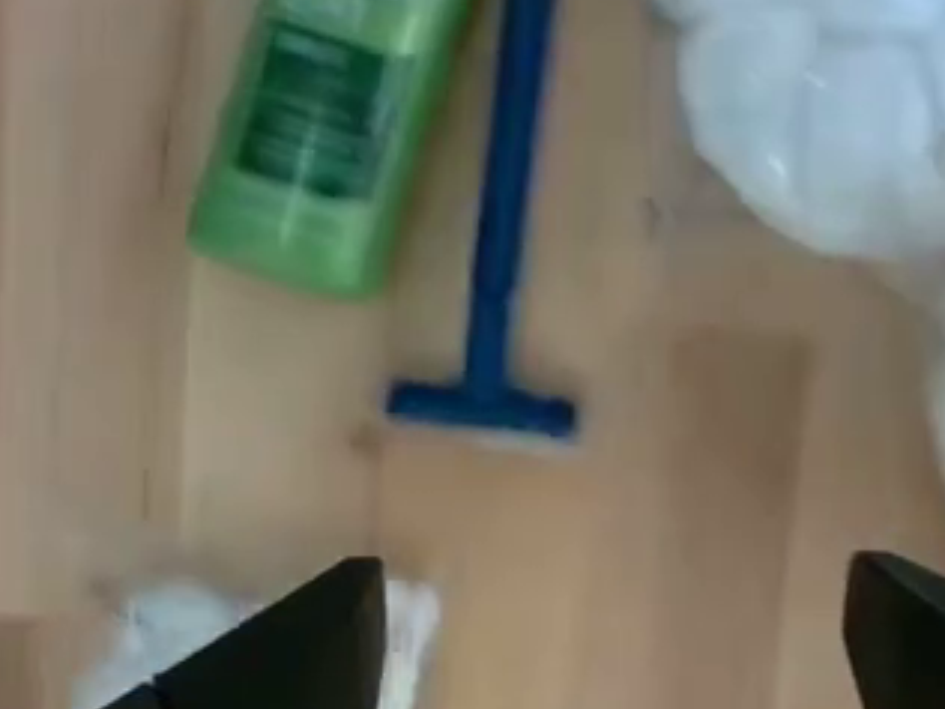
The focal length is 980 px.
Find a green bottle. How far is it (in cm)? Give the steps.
Position in the image: (336, 85)
Edge pixels: (244, 55), (435, 114)
Size in the image = sqrt((435 - 244)^2 + (114 - 55)^2) = 200 px
True size ≈ 3.6 cm
Distance = focal length * true size / size in the image = 980 * 3.6 / 200 = 17.6 cm
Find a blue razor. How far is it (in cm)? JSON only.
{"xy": [506, 195], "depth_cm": 19.7}
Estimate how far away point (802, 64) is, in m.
0.17
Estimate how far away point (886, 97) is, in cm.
17.1
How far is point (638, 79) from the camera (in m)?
0.20
